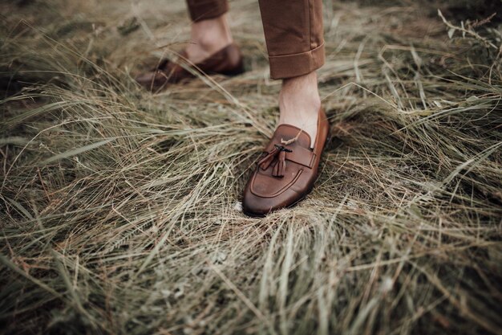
Input: For this photo, is the second brown shoe at pixel (205, 67) or the brown leather loafer at pixel (285, 169) closer to the camera?
Output: brown leather loafer
Input: Is the rolled-up pant cuff at pixel (296, 63) less than 100 centimeters from the camera? Reply YES or NO.
Output: YES
Input: Which is nearer to the camera, would you say: pixel (387, 172) or pixel (230, 261)?
Output: pixel (230, 261)
Input: What's the camera depth reading for pixel (187, 240)? (Unit: centimetres)
Output: 57.4
